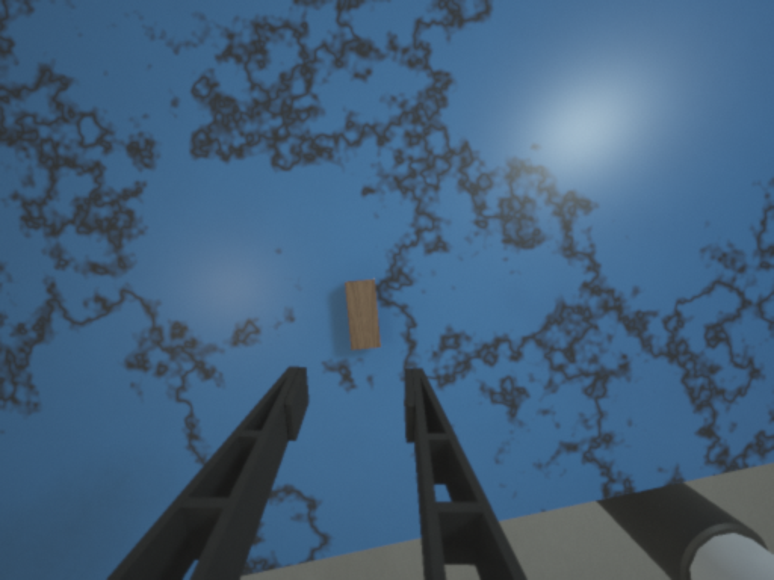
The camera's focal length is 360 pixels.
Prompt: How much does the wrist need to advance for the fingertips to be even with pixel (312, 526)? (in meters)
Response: I'd say 0.149 m.

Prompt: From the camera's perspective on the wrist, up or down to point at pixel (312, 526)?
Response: Should be down.

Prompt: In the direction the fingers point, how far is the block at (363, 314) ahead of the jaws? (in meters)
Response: Approximately 0.192 m.

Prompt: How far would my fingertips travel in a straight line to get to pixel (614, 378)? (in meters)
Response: Close to 0.335 m.

